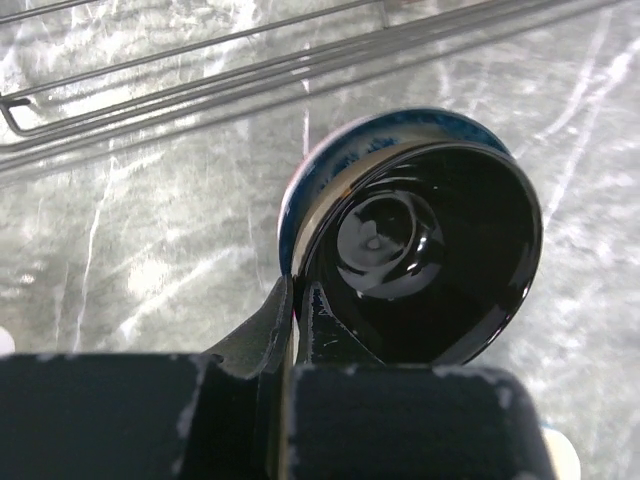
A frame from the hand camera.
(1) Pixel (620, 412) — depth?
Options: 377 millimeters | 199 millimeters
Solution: 377 millimeters
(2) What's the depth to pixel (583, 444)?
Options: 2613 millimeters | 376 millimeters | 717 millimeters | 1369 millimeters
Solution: 376 millimeters
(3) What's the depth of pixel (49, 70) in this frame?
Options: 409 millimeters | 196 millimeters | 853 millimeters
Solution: 196 millimeters
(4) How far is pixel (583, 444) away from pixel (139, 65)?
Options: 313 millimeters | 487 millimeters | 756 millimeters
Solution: 487 millimeters
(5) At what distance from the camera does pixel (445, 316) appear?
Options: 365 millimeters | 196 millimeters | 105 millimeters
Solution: 196 millimeters
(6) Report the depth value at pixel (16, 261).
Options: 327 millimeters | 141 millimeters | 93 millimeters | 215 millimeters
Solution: 215 millimeters
